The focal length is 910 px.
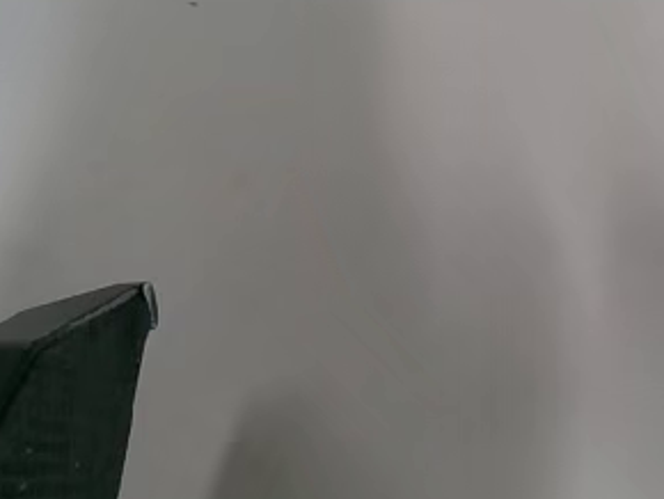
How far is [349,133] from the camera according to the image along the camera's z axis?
0.459 ft

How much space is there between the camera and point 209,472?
11.4cm

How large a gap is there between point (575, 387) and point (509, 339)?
1.1 centimetres

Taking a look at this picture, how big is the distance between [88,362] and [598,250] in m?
0.076

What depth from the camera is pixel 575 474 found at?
0.114 meters

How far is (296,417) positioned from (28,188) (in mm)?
52

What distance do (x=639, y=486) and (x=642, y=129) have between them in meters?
0.058

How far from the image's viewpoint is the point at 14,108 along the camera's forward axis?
141 millimetres

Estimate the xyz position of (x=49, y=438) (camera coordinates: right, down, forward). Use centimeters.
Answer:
(-2.3, 1.6, 7.6)

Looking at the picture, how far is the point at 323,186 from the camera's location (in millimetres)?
135

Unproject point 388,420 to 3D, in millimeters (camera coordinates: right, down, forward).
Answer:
(8, 22, 118)

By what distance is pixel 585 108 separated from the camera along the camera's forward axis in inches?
5.58

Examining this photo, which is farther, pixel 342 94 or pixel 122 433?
pixel 342 94

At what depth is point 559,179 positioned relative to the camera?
0.445 ft

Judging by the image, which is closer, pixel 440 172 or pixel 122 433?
pixel 122 433

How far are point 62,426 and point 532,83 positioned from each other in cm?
9.5

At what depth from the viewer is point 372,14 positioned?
0.151m

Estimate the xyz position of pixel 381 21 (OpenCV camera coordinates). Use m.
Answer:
(0.008, -0.038, 0.150)

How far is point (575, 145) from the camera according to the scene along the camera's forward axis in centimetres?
13.9

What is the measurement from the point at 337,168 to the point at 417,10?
3.4cm
